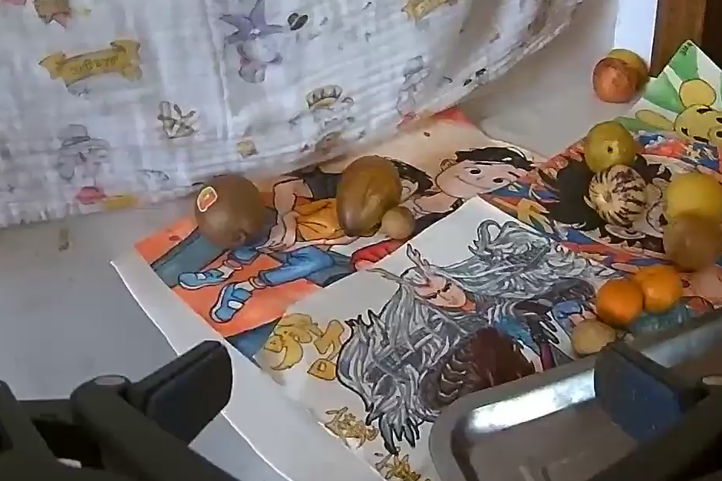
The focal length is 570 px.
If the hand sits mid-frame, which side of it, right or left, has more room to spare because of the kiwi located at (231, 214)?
Right.

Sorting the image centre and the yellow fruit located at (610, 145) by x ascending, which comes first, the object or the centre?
The centre.

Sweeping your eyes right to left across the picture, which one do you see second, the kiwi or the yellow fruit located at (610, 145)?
The kiwi.

